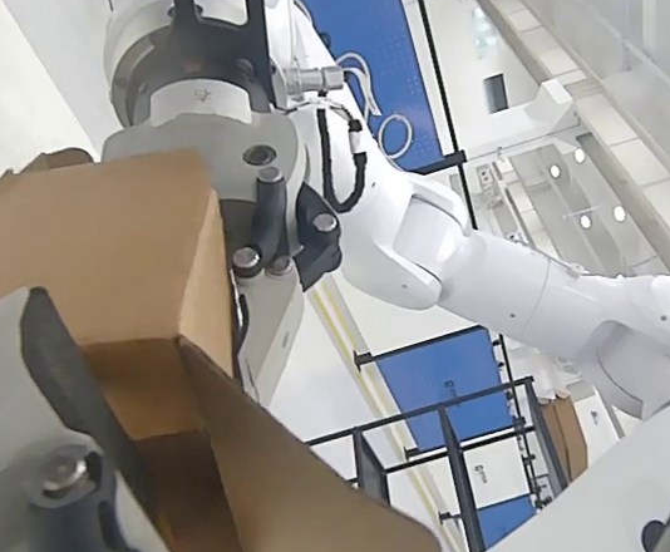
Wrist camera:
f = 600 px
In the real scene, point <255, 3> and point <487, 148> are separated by 635.8 cm, point to point.
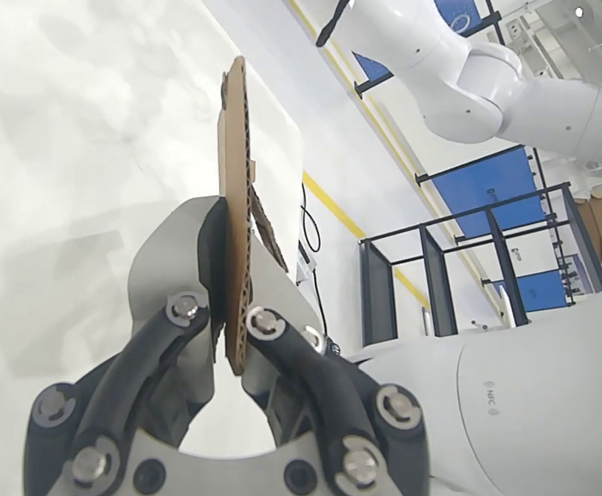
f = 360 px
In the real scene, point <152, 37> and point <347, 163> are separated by 231.0 cm, point to point.
